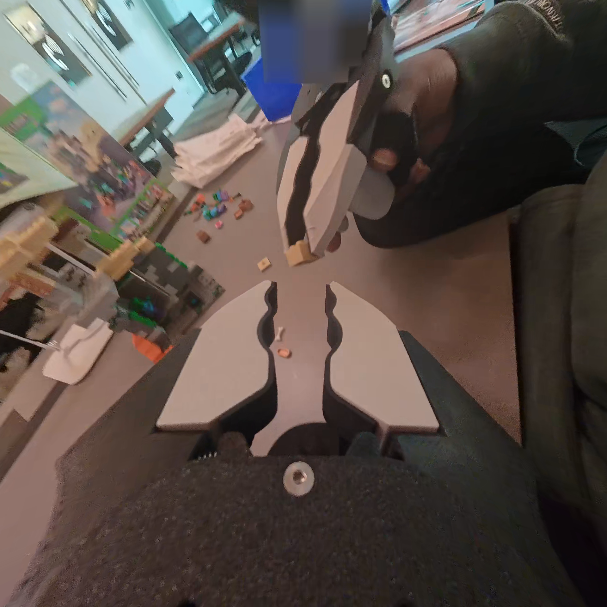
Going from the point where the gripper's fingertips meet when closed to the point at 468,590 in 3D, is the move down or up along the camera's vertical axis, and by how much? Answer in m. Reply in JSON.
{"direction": "down", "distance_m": 0.051}

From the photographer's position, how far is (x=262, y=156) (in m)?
0.54

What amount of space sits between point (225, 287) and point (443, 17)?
0.68m

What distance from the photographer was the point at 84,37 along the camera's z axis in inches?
146.27

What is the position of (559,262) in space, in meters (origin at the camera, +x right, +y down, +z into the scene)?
(0.159, -0.026, 0.159)

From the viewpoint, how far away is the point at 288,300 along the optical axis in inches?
11.17

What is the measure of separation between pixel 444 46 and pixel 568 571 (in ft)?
0.97

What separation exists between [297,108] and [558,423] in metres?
0.25

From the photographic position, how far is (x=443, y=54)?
17.2 cm

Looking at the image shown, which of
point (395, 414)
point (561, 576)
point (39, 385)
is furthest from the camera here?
point (39, 385)

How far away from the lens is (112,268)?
32.1 cm

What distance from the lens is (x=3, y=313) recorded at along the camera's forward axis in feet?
4.50

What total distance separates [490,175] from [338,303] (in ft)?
0.73

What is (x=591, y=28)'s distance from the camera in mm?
171

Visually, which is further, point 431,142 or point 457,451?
point 431,142

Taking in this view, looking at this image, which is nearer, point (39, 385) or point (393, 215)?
point (393, 215)

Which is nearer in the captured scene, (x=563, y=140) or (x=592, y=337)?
(x=592, y=337)

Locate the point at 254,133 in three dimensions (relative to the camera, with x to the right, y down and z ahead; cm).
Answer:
(-11.7, -40.3, 60.3)

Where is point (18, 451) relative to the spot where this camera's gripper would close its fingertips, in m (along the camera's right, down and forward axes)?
(-0.412, 0.225, 0.226)

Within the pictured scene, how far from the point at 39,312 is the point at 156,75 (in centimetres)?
500.0

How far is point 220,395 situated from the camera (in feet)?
0.23

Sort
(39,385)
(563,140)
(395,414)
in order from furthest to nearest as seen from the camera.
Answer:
(39,385), (563,140), (395,414)

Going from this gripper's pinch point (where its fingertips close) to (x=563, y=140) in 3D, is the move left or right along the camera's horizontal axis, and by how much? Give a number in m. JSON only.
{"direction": "right", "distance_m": 0.222}

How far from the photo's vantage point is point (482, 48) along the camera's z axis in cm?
17.3

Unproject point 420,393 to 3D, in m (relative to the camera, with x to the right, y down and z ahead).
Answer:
(0.033, 0.025, 0.071)

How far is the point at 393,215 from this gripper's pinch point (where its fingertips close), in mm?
163
